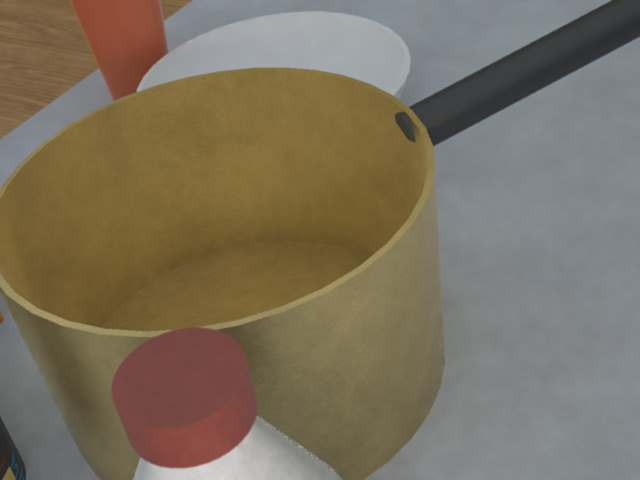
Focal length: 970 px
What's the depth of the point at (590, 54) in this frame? about 45.8 cm
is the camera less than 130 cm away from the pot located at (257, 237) yep
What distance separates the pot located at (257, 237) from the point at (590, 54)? about 21.6 cm
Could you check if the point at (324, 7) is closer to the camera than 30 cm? nope
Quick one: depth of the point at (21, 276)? about 45.1 cm
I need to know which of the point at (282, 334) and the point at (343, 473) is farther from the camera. the point at (343, 473)
